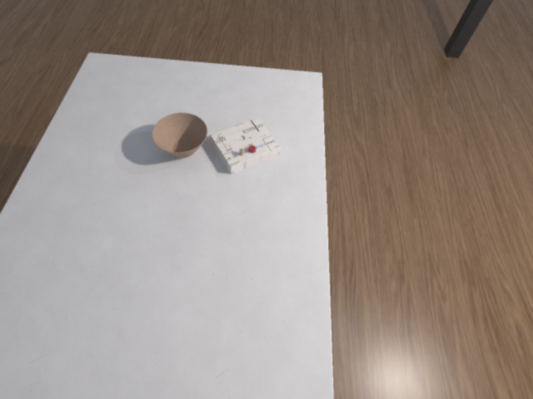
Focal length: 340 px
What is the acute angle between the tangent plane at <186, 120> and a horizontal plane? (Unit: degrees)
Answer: 61
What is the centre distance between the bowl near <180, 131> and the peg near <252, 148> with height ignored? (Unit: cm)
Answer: 15.0
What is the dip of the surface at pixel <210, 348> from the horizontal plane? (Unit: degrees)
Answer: 0
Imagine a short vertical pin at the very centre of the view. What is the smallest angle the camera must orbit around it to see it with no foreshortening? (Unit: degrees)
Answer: 58
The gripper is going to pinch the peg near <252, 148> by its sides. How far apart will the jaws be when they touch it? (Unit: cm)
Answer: 1.6
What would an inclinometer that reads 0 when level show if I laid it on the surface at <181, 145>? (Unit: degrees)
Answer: 1
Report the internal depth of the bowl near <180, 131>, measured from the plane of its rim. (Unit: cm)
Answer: 5.2
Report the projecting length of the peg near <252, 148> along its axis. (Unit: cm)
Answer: 0.8
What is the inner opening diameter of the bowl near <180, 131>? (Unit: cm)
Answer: 11.0
